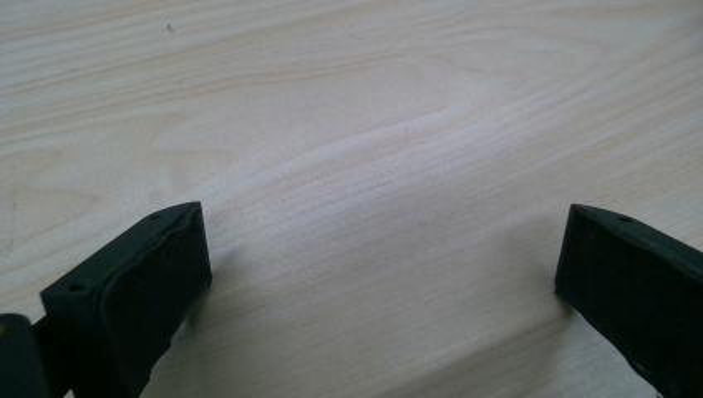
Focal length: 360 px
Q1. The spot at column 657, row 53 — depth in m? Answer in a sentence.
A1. Its depth is about 0.14 m.

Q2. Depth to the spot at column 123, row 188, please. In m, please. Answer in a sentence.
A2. I'd estimate 0.11 m.

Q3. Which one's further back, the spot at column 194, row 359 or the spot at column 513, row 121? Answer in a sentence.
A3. It would be the spot at column 513, row 121.

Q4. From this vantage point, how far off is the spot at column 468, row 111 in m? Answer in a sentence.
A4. That's 0.12 m.

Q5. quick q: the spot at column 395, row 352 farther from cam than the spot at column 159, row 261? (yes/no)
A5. Yes

